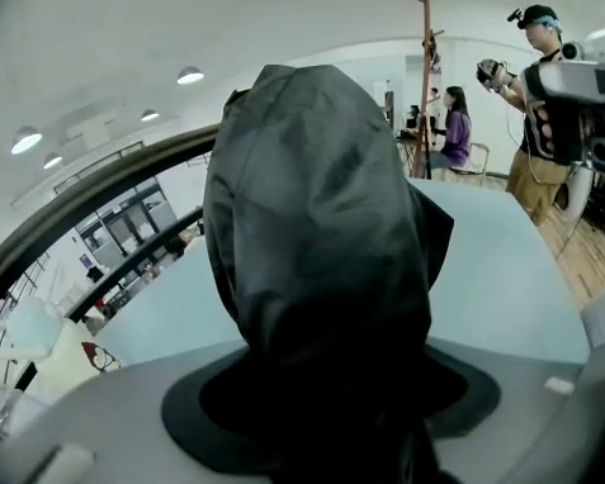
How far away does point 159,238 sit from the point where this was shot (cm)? 55 centimetres
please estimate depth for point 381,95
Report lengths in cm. 443 centimetres
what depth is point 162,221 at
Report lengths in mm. 7495 millimetres
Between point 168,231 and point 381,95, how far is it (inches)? 248 inches
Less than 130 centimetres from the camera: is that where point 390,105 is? no
